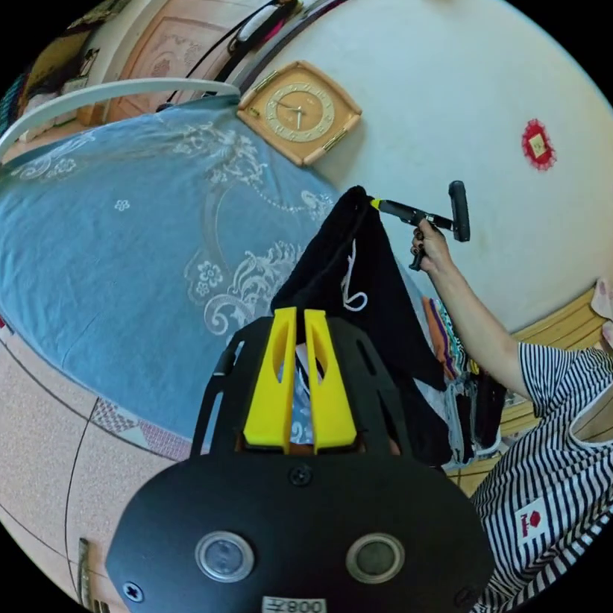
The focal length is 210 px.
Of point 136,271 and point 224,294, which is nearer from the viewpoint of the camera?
point 136,271

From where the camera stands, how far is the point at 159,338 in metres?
0.388

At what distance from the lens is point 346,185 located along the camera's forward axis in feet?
5.555

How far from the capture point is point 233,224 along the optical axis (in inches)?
27.57

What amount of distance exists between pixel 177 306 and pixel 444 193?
84.65 inches

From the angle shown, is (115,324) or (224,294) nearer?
(115,324)

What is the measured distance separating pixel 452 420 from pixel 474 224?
73.11 inches

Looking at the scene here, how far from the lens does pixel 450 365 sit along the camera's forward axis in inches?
70.20

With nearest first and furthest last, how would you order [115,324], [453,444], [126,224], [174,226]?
[115,324]
[126,224]
[174,226]
[453,444]

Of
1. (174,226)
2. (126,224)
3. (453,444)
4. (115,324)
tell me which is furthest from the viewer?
(453,444)

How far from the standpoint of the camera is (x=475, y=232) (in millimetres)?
1652

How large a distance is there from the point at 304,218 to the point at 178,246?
2.392 ft

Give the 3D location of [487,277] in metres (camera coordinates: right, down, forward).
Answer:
(2.136, -0.369, 1.940)

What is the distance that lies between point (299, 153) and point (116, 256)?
1.463m

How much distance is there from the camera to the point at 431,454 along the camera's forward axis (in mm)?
1002

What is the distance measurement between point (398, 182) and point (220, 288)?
1.793 m

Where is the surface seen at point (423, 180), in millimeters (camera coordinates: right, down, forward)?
(1030, -1109, 1500)

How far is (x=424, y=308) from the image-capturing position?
2148mm

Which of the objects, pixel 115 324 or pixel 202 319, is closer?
pixel 115 324

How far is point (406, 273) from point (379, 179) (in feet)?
3.253

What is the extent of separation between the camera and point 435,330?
194.6 centimetres

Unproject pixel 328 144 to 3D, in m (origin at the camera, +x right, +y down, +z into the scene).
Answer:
(0.169, -1.193, 1.286)

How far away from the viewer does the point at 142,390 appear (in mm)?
323
